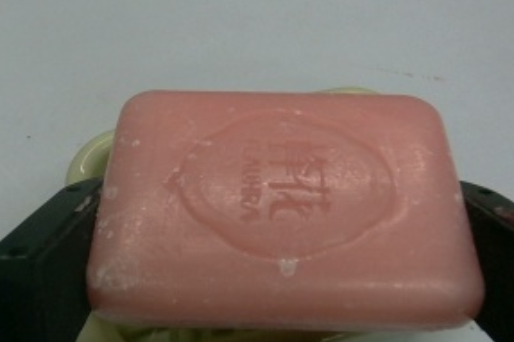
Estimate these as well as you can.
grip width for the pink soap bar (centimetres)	4.9
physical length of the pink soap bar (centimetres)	7.2
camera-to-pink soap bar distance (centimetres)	7.2
